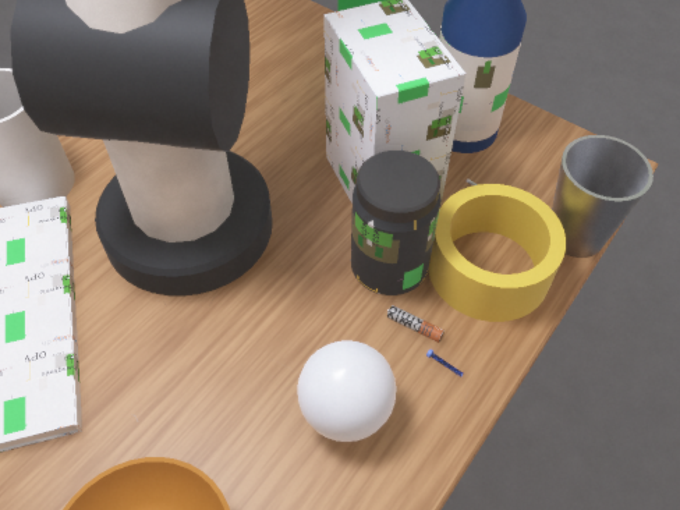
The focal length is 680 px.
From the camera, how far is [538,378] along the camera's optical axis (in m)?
1.367

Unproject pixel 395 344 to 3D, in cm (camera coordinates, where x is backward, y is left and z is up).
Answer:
(-51.1, -4.2, -6.7)

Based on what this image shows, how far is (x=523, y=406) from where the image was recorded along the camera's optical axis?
1332 millimetres

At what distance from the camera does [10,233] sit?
21.83 inches

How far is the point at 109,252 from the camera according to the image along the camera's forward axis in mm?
521

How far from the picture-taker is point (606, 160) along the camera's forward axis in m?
0.534

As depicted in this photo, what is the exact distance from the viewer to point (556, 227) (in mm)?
515

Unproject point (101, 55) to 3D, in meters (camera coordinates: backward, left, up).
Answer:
(-0.385, 0.133, 0.112)

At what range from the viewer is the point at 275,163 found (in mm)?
618

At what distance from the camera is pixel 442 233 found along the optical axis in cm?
51.2

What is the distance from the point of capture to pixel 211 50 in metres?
0.381

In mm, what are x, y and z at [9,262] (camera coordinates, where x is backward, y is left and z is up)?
(-538, 254, -6)
